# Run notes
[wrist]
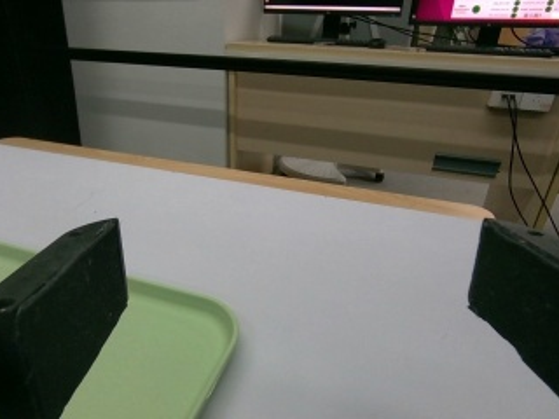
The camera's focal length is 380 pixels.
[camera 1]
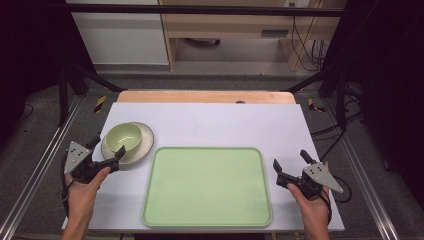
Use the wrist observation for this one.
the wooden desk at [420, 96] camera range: 118.9 centimeters.
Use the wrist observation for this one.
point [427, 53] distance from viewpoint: 115.9 centimeters.
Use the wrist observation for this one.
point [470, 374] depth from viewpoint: 21.9 centimeters.
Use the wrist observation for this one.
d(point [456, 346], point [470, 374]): 2.1 centimeters.
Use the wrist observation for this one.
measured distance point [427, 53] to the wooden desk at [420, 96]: 12.8 centimeters.
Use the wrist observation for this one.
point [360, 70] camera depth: 94.4 centimeters.
